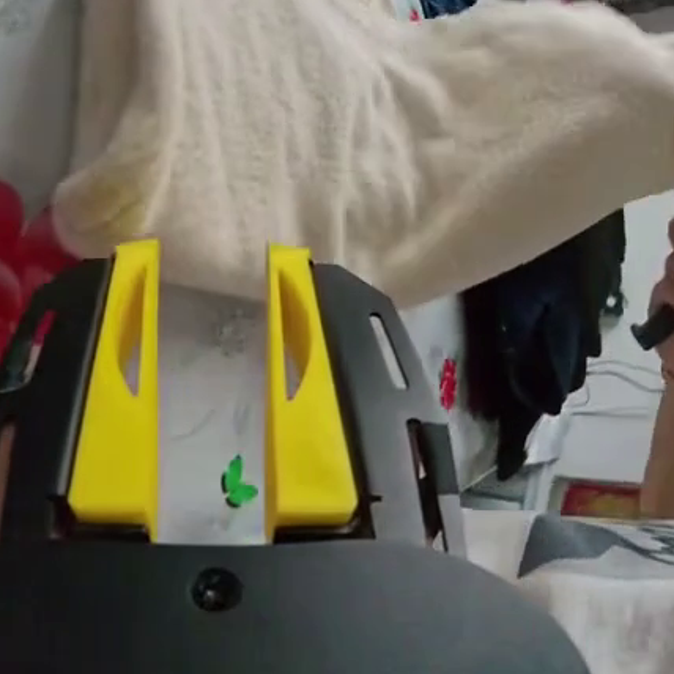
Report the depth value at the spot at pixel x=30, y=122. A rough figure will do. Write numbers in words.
sixteen centimetres
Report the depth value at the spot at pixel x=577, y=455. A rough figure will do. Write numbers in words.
one hundred sixty-nine centimetres
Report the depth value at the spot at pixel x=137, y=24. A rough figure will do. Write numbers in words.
fifteen centimetres
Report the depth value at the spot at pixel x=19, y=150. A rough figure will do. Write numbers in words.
sixteen centimetres
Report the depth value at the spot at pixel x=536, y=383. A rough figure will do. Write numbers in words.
seventy-four centimetres
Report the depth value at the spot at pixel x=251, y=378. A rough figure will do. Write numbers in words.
thirty-one centimetres
